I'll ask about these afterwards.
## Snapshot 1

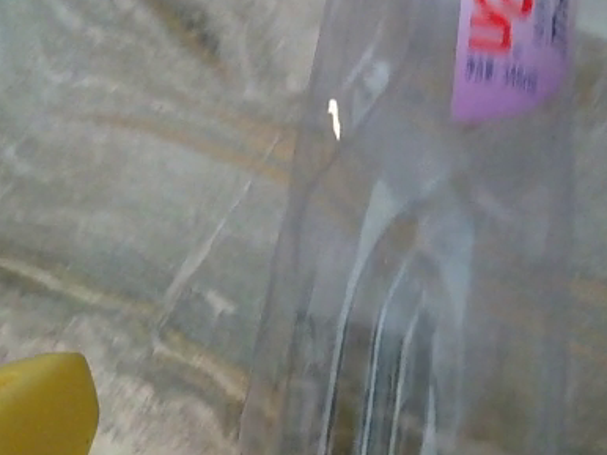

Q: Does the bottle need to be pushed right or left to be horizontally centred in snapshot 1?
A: left
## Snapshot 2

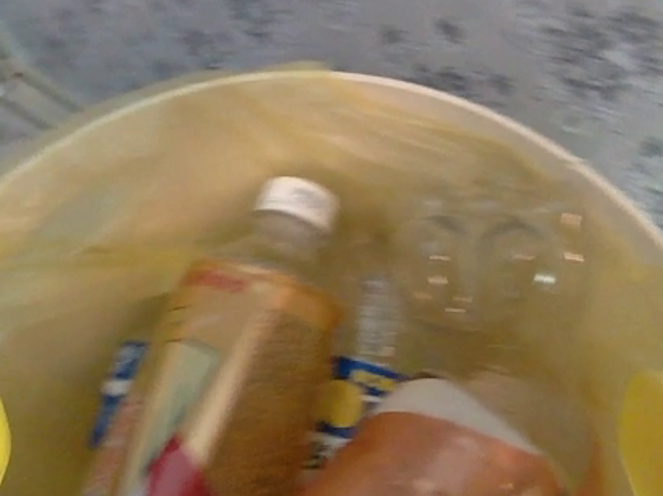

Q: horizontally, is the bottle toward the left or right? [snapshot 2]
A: left
